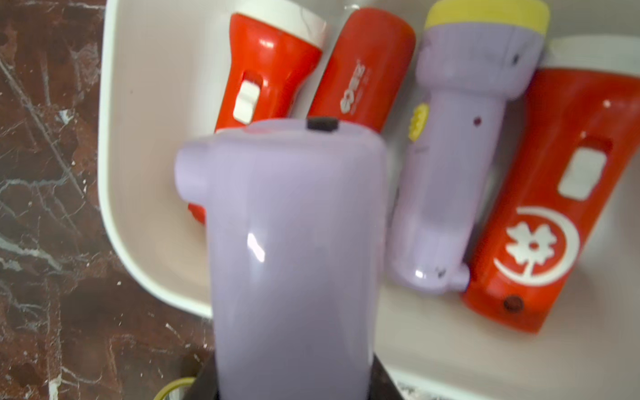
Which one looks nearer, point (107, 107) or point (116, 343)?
point (107, 107)

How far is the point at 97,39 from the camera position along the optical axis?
192 millimetres

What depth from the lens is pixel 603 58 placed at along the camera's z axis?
11.6cm

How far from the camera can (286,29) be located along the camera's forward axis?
0.423ft

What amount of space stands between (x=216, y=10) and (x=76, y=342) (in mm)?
269

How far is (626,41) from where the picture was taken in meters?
0.112

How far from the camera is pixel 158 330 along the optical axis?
0.741 ft

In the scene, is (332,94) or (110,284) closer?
(332,94)

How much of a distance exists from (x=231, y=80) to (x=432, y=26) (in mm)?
93

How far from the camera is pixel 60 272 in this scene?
23.2 cm

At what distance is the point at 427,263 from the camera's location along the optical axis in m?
0.147

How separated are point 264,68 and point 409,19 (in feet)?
0.257

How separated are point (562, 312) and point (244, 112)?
0.173 m

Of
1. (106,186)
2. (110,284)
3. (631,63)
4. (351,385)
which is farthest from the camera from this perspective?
(110,284)

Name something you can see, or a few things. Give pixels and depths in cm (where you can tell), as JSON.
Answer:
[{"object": "white tub", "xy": [129, 64], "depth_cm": 13.2}, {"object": "plain red flashlight", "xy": [359, 69], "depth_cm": 13.3}, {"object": "white-ringed red flashlight", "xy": [268, 64], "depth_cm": 13.6}, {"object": "lilac flashlight", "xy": [295, 265]}, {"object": "emblem red flashlight", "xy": [561, 201], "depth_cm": 13.4}]

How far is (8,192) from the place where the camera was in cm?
22.8

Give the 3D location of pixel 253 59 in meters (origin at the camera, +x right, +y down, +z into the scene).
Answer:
(-0.031, -0.060, 0.135)

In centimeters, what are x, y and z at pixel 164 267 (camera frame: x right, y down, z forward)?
(-7.8, 3.1, 14.7)
